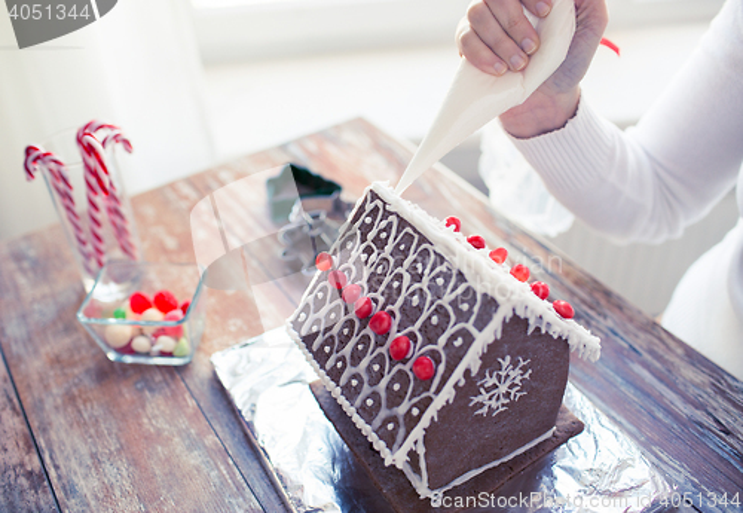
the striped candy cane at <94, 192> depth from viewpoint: 80.7 cm
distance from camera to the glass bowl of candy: 77.0 cm
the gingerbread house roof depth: 60.6 cm
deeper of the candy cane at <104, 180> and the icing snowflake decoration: the candy cane
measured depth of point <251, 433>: 69.5 cm
